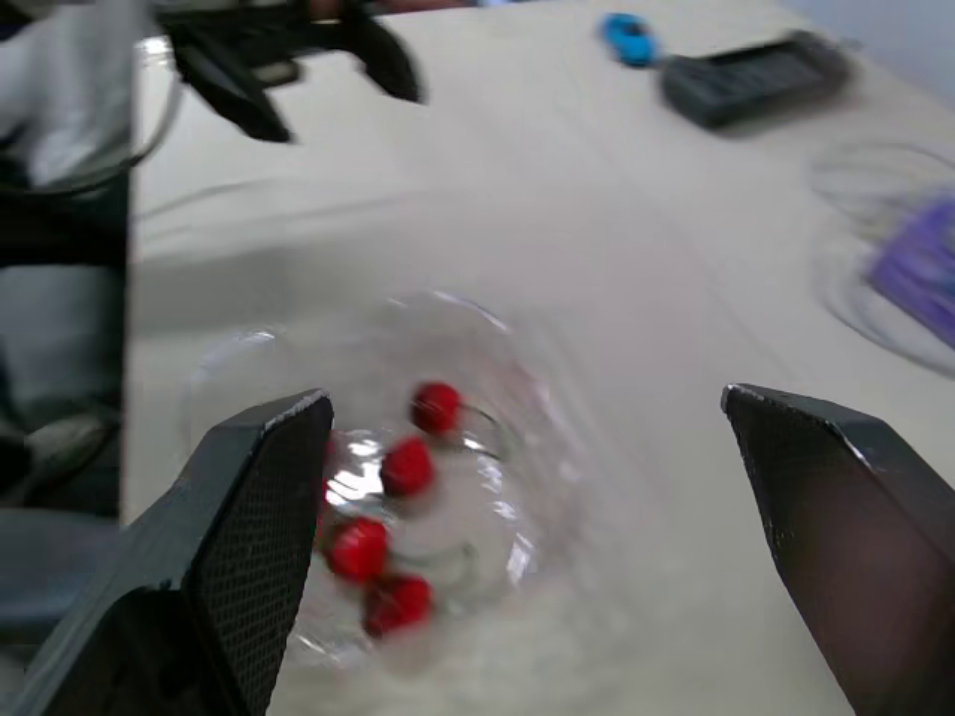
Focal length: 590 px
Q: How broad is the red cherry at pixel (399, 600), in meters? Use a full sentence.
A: A grasp on the red cherry at pixel (399, 600) requires a jaw opening of about 0.032 metres.
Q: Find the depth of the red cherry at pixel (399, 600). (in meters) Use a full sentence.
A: The distance from the camera to the red cherry at pixel (399, 600) is 0.265 metres.
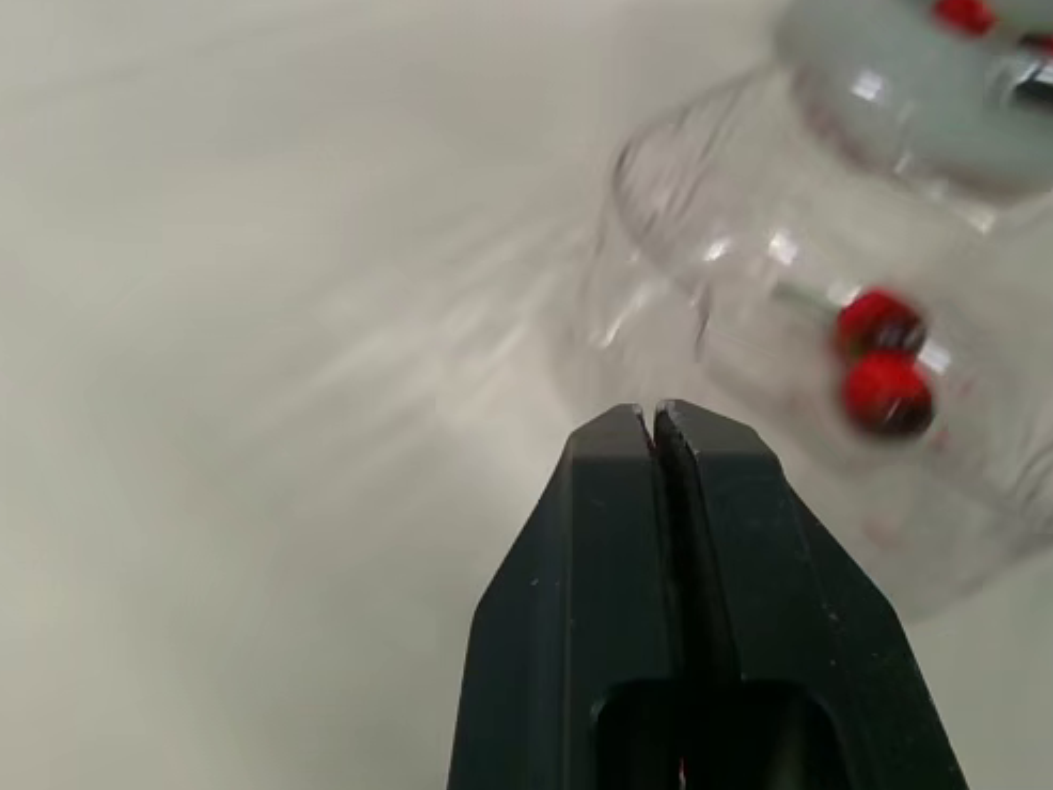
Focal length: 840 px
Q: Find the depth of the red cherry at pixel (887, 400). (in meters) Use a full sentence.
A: The distance from the camera to the red cherry at pixel (887, 400) is 0.285 metres.
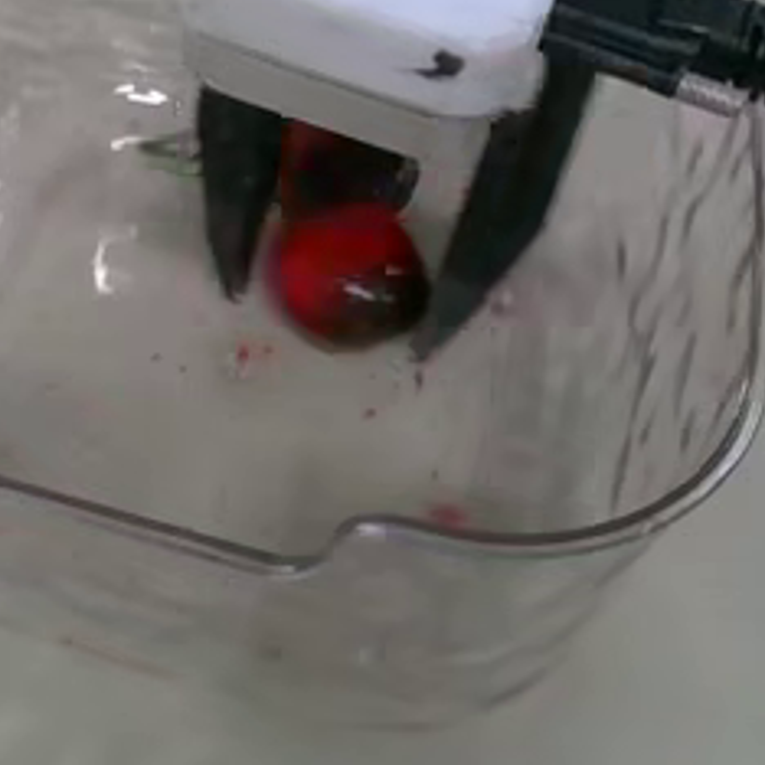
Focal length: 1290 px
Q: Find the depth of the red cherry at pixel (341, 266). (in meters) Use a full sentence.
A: The distance from the camera to the red cherry at pixel (341, 266) is 0.251 metres.
